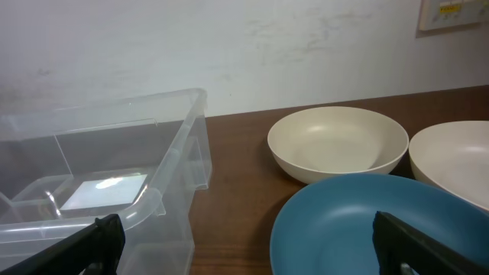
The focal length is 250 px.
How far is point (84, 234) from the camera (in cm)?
7.4
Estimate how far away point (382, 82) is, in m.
0.582
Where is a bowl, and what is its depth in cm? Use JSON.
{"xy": [330, 141], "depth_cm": 45.0}
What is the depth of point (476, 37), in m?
0.523
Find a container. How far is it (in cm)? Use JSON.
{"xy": [104, 159], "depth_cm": 45.5}
